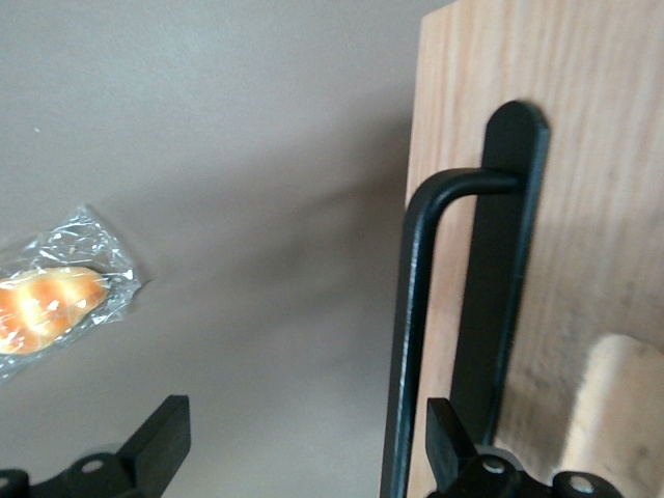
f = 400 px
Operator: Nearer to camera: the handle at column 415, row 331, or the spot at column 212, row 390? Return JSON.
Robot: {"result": "handle at column 415, row 331"}
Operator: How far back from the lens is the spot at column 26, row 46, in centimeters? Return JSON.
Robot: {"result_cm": 27.1}
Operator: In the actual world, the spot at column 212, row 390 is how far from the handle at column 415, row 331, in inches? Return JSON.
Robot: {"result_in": 12.5}
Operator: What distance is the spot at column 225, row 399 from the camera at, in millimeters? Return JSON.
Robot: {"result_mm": 397}
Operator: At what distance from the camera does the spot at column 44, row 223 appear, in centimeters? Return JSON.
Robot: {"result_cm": 30.7}
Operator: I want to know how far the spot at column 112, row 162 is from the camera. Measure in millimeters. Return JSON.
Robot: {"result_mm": 305}
